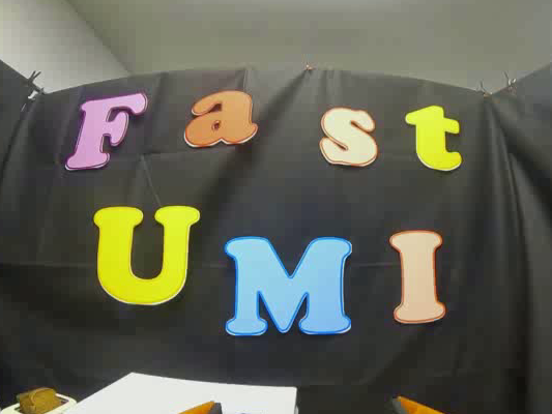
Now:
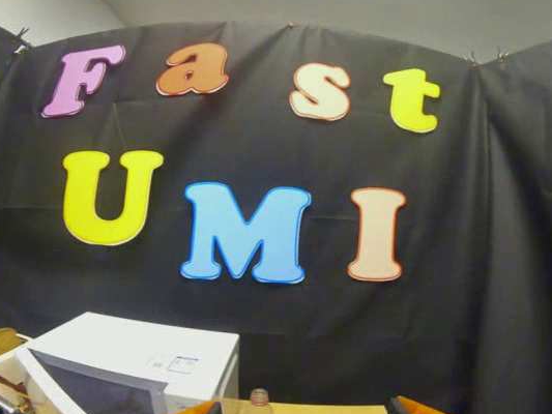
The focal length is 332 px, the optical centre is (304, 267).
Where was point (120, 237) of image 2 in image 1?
[161, 296]
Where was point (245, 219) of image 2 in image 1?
[289, 273]
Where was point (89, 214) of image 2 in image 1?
[126, 273]
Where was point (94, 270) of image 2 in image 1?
[135, 330]
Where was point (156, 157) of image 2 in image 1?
[192, 213]
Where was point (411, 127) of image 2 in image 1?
[438, 166]
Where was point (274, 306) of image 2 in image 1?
[325, 357]
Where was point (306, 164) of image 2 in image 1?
[343, 212]
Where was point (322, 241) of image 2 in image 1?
[367, 289]
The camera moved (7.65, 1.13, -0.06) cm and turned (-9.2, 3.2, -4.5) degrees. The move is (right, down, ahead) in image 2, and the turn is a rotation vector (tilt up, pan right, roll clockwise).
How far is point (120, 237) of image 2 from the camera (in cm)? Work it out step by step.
Same point in image 1: (161, 296)
Lens distortion: too large to triangulate
Estimated depth ≈ 84.0 cm
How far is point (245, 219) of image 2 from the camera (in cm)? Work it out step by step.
Same point in image 1: (289, 273)
Lens distortion: too large to triangulate
Estimated depth ≈ 90.0 cm
